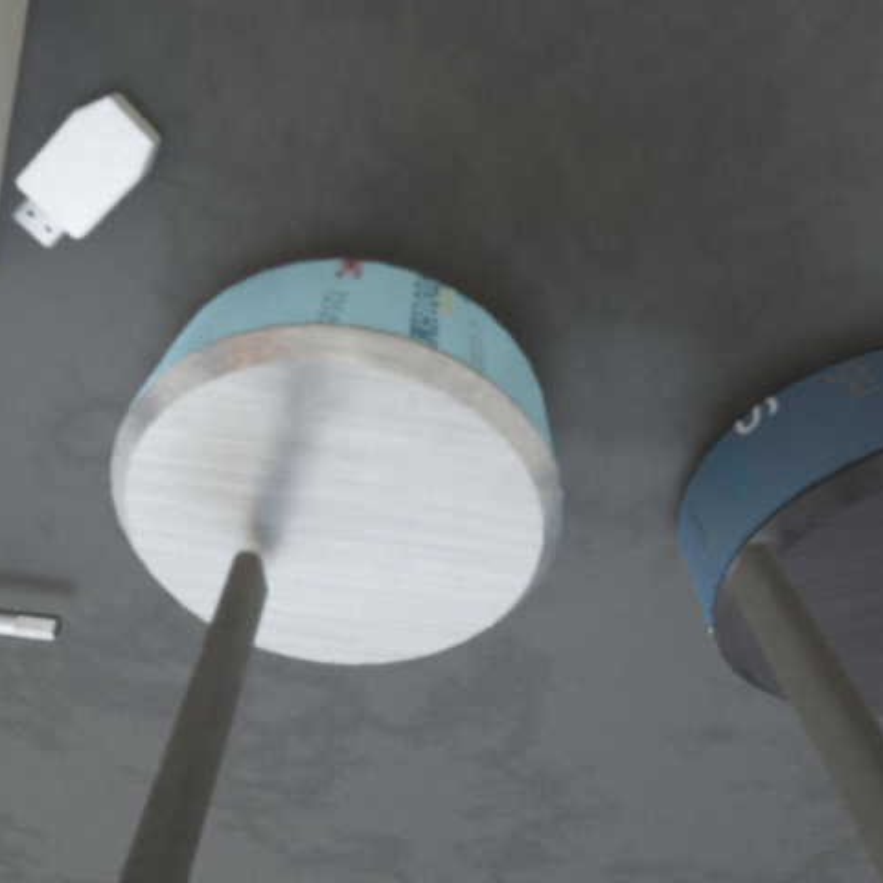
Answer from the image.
how much distance between gripper fingers and the can located at (872, 521)
(1) 14 centimetres
(2) 7 centimetres
=> 2
Tell me how far into the scene the plug located at (85, 170) sits, measured from the camera.
(1) 11 centimetres
(2) 6 centimetres
=> 1
Estimate the straight-line distance from the gripper tips to the can located at (344, 462).
(1) 3 centimetres
(2) 2 centimetres
=> 1
The spot at pixel (70, 865) is how far from the camera?
(1) 31 centimetres
(2) 15 centimetres
=> 1
how far till the fingertips are even with the spot at pixel (501, 21)
(1) 3 centimetres
(2) 10 centimetres
(3) 7 centimetres
(4) 5 centimetres
=> 1
camera to the spot at pixel (856, 131) distance pls
(1) 24 centimetres
(2) 7 centimetres
(3) 16 centimetres
(4) 11 centimetres
=> 4
The plug located at (85, 170), left or right of the fingertips, and how much?
(1) 7 centimetres right
(2) 7 centimetres left
=> 2
